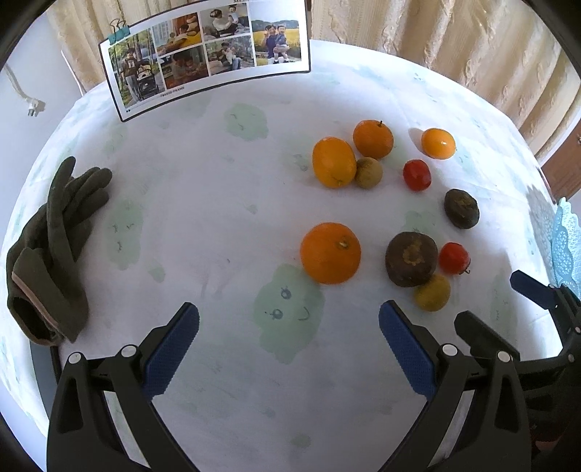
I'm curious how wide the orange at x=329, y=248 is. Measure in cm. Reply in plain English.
It's about 3.7 centimetres across.
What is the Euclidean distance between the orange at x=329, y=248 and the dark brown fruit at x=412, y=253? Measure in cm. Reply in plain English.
Best guess: 6.2 centimetres.
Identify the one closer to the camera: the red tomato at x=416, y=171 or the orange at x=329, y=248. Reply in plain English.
The nearer one is the orange.
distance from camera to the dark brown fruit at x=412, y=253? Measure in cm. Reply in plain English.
About 13.5 centimetres.
